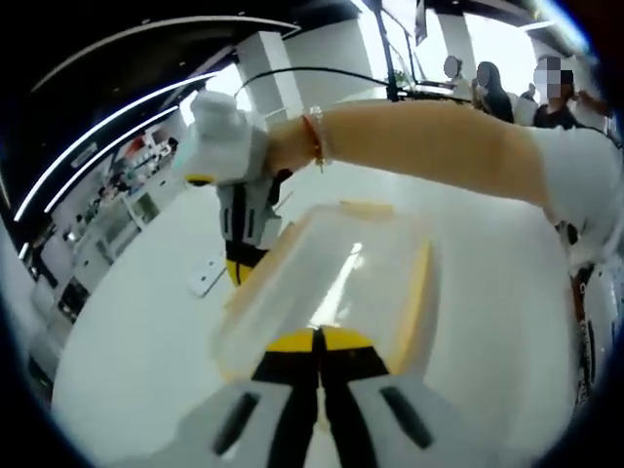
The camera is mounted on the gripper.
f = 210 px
[INFO] power strip pixel: (208, 278)
[INFO] nearer to lens (the spot at pixel (219, 288) / the spot at pixel (211, 156)): The spot at pixel (211, 156).
[INFO] depth to the spot at pixel (250, 358): 19.6 cm.
